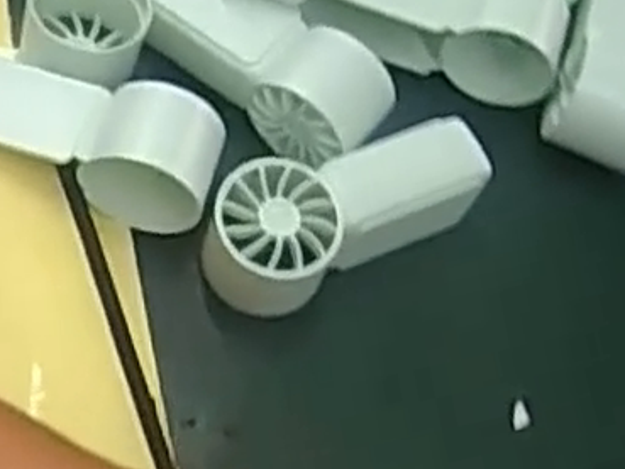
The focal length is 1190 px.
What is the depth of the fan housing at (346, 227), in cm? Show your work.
Endpoints: (202, 274), (472, 131)
Real span ≈ 9.8 cm
Span in the image = √((472 - 202)² + (274 - 131)²) = 306 px
Distance from the camera = focal length · real span / span in the image = 1190 · 9.8 / 306 = 38.1 cm
